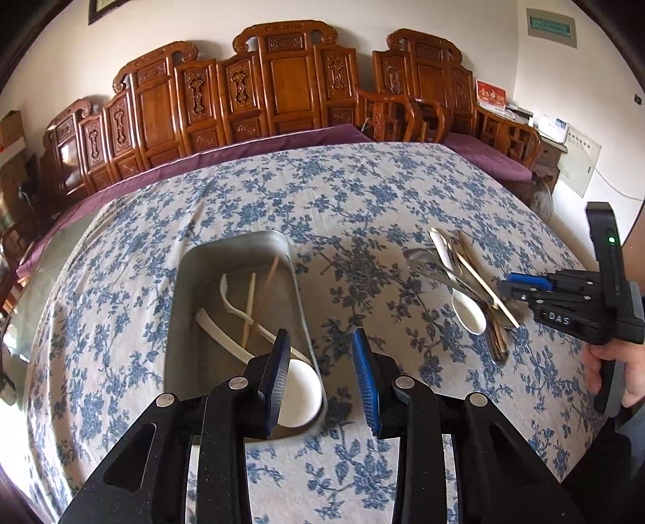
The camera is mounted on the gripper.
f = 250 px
camera range to pixel 206,215:
0.396 m
distance from camera to pixel 269,318:
0.252 m
nearer item, pixel 270,294 vs pixel 239,212:
pixel 270,294
Euclidean pixel 338,423–pixel 486,205:
0.462 m
